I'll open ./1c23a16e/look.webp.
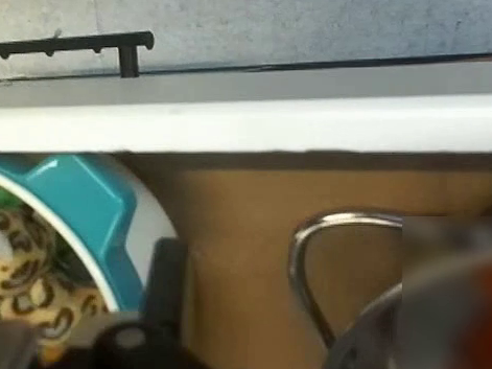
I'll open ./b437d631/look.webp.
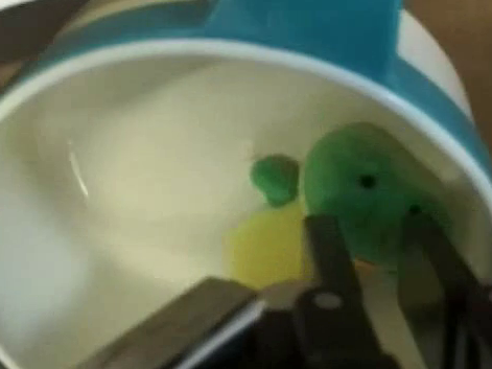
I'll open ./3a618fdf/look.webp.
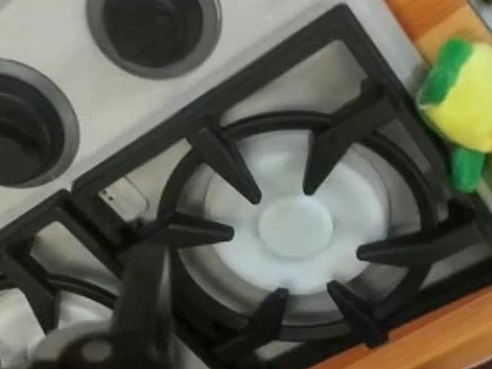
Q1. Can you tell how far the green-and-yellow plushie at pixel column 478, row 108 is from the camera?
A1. Approx. 10.8 in

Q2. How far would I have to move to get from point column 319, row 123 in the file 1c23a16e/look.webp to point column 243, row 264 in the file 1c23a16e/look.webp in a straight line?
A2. Approx. 4.5 in

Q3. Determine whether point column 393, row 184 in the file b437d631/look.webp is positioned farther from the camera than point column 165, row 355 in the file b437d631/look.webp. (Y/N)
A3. Y

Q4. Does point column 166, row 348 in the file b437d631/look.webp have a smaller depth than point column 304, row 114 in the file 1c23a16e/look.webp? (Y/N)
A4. Y

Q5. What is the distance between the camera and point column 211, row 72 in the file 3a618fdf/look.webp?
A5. Approx. 11.2 in

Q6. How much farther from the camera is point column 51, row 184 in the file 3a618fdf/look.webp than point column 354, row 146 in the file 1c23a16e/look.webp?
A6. 5.6 in

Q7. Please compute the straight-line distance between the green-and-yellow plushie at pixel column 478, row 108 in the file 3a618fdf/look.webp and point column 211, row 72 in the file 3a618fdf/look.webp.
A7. Approx. 3.8 in

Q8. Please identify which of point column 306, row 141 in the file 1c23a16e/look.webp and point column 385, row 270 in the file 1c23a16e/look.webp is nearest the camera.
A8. Point column 306, row 141 in the file 1c23a16e/look.webp

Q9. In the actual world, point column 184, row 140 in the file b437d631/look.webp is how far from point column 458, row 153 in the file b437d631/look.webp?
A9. Approx. 2.8 in

